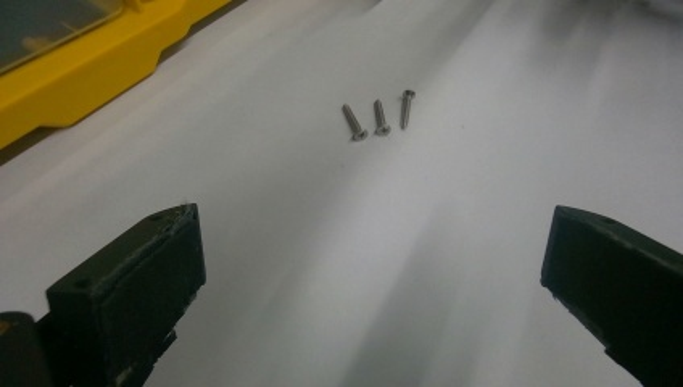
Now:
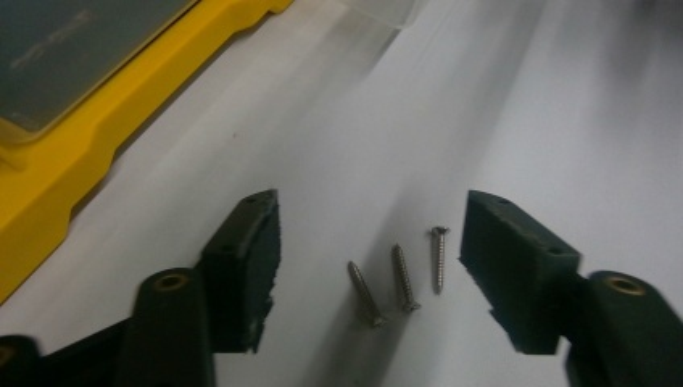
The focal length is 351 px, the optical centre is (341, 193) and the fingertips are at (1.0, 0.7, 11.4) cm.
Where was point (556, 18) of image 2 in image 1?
out of view
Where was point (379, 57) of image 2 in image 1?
[375, 4]
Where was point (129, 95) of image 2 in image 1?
out of view
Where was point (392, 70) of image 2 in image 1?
[383, 11]
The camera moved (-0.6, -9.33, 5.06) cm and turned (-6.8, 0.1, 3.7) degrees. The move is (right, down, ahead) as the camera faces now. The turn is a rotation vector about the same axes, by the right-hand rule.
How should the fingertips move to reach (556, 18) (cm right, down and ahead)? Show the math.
Match in image 1: out of view, so can't triangulate
Estimated depth ≈ 20.9 cm
Right of the camera ≈ 12.9 cm
Down from the camera ≈ -10.6 cm
From the fingertips = (right, down, depth) − fingertips = (12.9, -10.6, 20.9) − (1.0, 0.7, 11.4) = (11.9, -11.3, 9.5) cm
Would closing now pinch that exact spot? no
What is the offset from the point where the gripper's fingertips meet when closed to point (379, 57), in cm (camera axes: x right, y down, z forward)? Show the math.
Match in image 1: (375, 4)
Lens distortion: small
With the camera's turn undone = (375, 4) rotated by (6.8, -0.1, -3.7) degrees = (362, -56)
Disparity in y = -56 − 57 = -113 px
Pixels from centre = -56 − 193 = -249 px
Depth = (focal length × move down − pixels from centre × move ahead) ÷ disparity = (351 × (-9.33) − (-249) × 5.06) ÷ (-113) = (-3274.83 − (-1259.94)) ÷ (-113) = -2014.89 ÷ (-113) = 17.8 cm
Right of the camera = (x − centre x) × depth ÷ focal length = (379 − 341) × 17.8 ÷ 351 = 1.9 cm
Down from the camera = (y − centre y) × depth ÷ focal length = (57 − 193) × 17.8 ÷ 351 = -6.9 cm
From the fingertips = (right, down, depth) − fingertips = (1.9, -6.9, 17.8) − (1.0, 0.7, 11.4) = (0.9, -7.6, 6.4) cm
Would closing now pinch that exact spot? no
